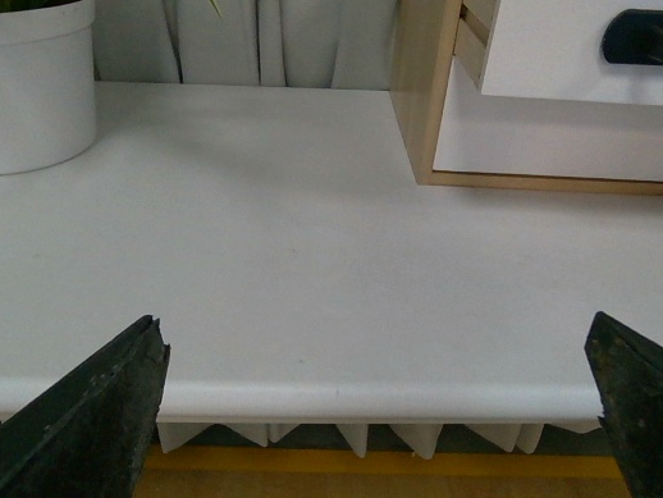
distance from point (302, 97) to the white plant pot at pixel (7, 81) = 34.1cm
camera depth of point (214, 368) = 27.5cm
